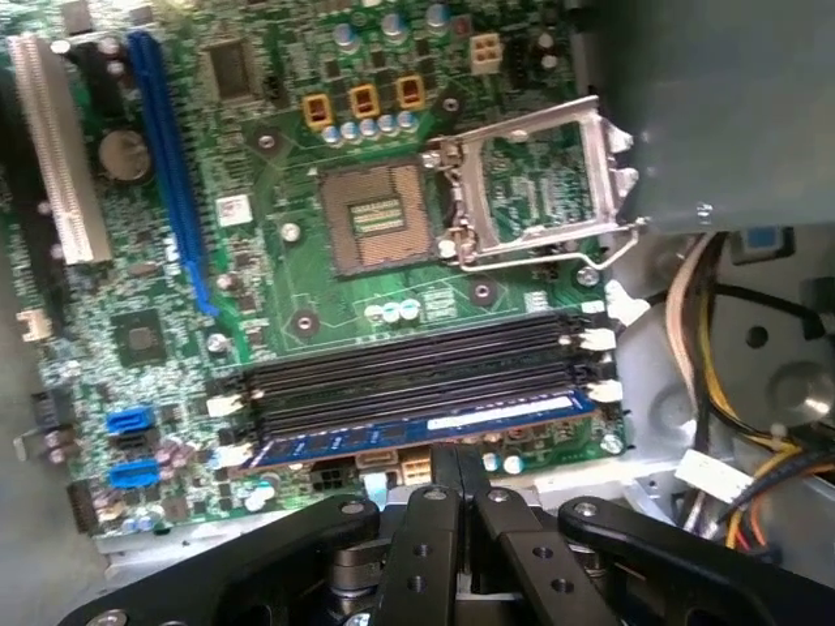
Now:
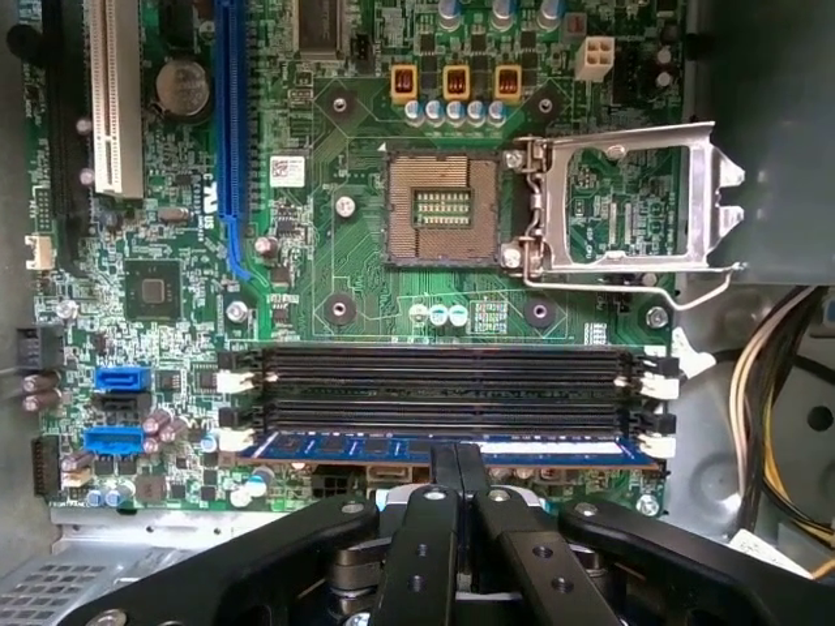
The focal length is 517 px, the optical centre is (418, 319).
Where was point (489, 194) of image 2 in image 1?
[415, 195]
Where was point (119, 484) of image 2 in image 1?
[148, 510]
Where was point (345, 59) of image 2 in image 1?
[262, 99]
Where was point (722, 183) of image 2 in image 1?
[613, 149]
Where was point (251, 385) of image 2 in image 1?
[240, 405]
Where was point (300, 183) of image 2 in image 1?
[248, 218]
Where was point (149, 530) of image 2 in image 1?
[185, 544]
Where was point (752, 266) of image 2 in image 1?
[654, 219]
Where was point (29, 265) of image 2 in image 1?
[26, 337]
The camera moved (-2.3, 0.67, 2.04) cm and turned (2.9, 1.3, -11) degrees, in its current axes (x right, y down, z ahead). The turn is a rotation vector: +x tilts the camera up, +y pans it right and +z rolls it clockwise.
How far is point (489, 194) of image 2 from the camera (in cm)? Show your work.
Same point in image 1: (415, 195)
Lens distortion: small
Without the rotation = (415, 195) rotated by (-2.9, -1.3, 11) degrees = (424, 223)
Disparity in x = 424 - 489 = -65 px
Pixels from centre = 424 - 418 = 6 px
Depth = (focal length * move right - pixels from centre * move ahead) / disparity = (517 * (-2.3) - 6 * 2.04) / (-65) = (-1189.1 - 12.24) / (-65) = -1201.34 / (-65) = 18.5 cm
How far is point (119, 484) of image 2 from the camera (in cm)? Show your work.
Same point in image 1: (148, 510)
Lens distortion: small
Without the rotation = (148, 510) rotated by (-2.9, -1.3, 11) degrees = (93, 484)
Disparity in x = 93 - 119 = -26 px
Pixels from centre = 93 - 418 = -325 px
Depth = (focal length * move right - pixels from centre * move ahead) / disparity = (517 * (-2.3) - (-325) * 2.04) / (-26) = (-1189.1 - (-663)) / (-26) = -526.1 / (-26) = 20.2 cm
